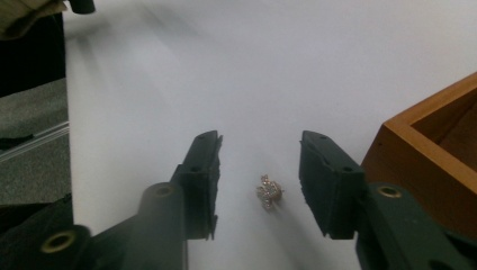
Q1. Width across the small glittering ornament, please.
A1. 0.5 inches.

